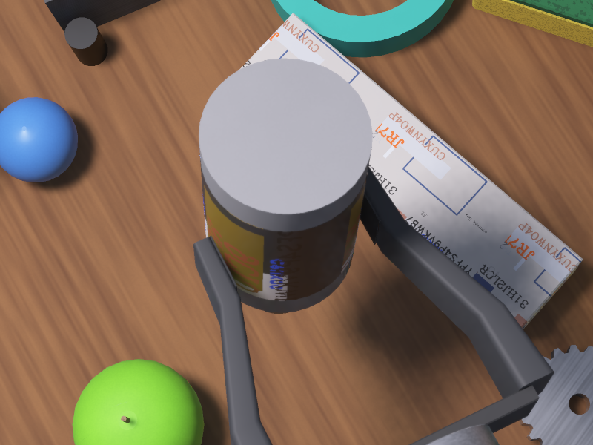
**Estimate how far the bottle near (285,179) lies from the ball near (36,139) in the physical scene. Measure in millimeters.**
252 millimetres.

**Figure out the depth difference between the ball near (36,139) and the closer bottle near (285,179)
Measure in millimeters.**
218 millimetres.

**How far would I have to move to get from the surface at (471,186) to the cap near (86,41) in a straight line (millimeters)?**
206 millimetres.

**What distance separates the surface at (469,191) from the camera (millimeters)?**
693 millimetres.

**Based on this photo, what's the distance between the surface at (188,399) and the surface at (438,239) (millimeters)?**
140 millimetres.

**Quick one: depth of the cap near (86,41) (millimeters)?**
729 millimetres.

